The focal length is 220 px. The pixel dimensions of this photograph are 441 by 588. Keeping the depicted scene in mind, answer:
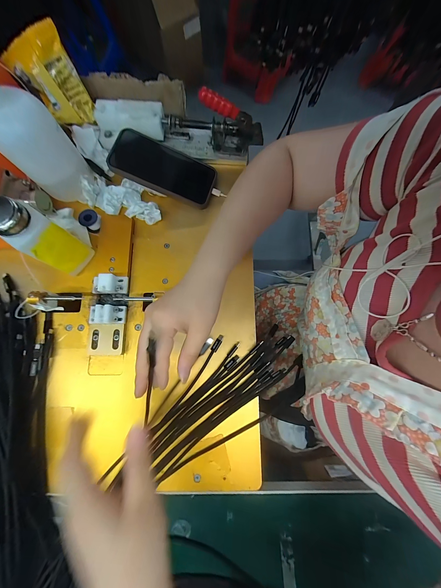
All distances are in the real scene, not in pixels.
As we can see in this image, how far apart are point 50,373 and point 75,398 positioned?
0.053 m

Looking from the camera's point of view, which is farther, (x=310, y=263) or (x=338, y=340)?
(x=310, y=263)

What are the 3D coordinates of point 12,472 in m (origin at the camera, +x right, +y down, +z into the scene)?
(-0.248, 0.213, 0.255)

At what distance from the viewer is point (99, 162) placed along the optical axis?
0.383m

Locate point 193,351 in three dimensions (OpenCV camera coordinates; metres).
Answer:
(-0.026, 0.056, 0.209)

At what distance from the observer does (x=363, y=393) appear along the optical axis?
18.3cm

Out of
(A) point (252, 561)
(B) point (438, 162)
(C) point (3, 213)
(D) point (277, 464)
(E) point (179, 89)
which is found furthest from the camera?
(D) point (277, 464)

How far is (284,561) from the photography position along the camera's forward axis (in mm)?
265

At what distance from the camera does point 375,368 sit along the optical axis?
192 millimetres

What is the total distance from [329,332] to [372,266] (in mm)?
83

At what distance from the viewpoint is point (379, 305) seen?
20.3 cm

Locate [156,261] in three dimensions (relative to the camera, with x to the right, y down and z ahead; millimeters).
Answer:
(-103, -53, 352)

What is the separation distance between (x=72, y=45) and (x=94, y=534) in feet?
2.572

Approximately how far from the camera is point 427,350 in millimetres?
160

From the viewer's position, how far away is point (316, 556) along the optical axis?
268 millimetres

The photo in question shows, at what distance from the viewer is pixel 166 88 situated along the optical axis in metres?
0.355

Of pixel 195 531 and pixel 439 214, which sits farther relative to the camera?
pixel 195 531

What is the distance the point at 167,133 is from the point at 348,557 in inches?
26.08

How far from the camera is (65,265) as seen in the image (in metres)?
0.302

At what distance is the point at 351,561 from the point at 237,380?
253 mm

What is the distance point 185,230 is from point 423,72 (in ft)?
2.048

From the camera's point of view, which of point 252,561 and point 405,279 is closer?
point 405,279

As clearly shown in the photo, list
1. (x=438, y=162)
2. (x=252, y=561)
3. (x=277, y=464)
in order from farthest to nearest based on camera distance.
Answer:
(x=277, y=464) → (x=252, y=561) → (x=438, y=162)
